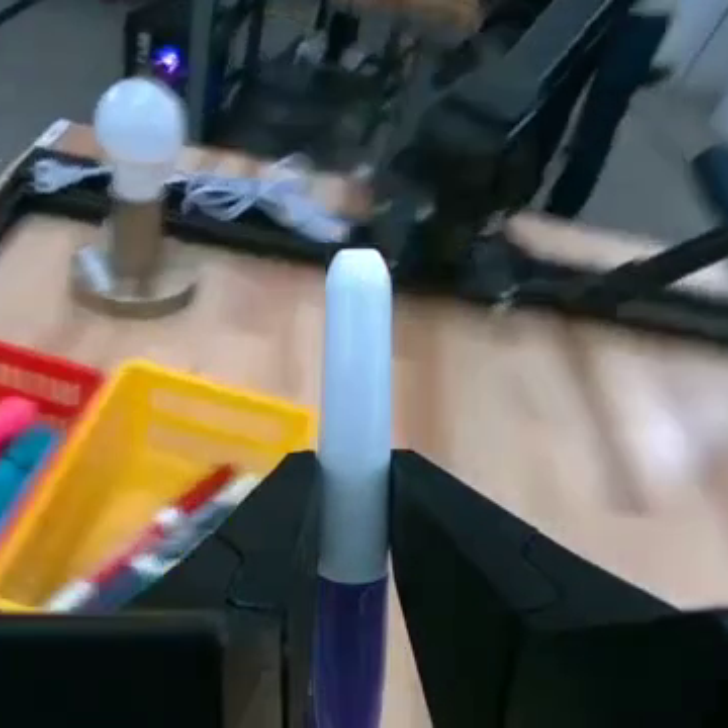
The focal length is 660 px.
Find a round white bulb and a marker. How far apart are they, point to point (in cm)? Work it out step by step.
Round white bulb: pixel (138, 108), depth ≈ 41.8 cm
Marker: pixel (354, 453), depth ≈ 10.2 cm
Gap in the image plane ≈ 21.2 cm
Depth gap = 41.8 - 10.2 = 31.6 cm
Straight-line distance = √(gap in the image plane² + depth gap²) = √(21.2² + 31.6²) = 38.1 cm
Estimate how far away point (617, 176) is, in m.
2.790
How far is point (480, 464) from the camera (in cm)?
43.5
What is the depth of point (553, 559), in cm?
6.8
